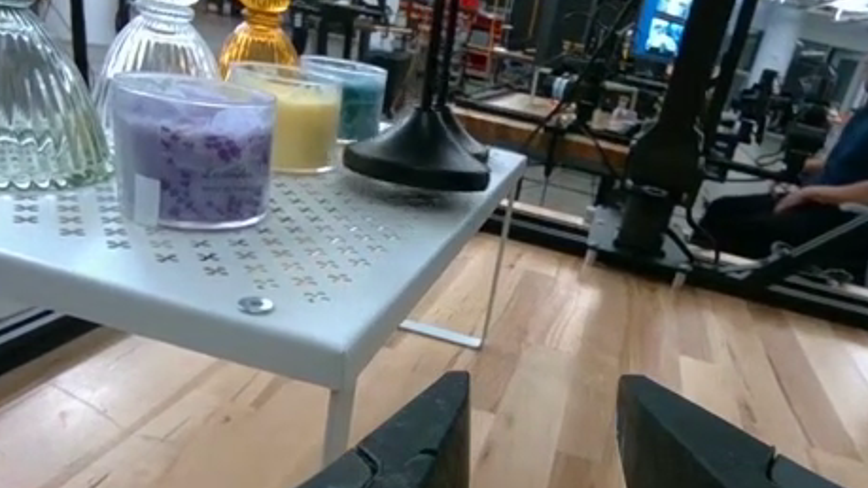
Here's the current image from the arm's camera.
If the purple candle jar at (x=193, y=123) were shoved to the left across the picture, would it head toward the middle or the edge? the edge
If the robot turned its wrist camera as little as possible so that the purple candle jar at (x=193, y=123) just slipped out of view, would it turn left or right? right
